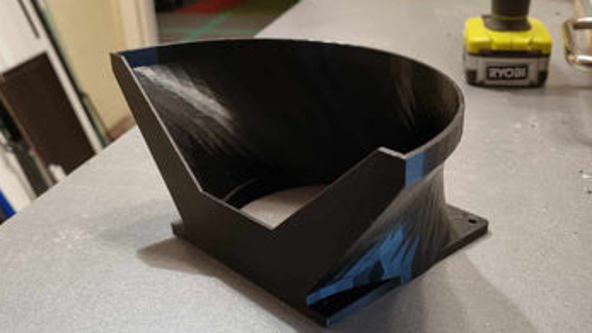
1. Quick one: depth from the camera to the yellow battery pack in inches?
35.3 in
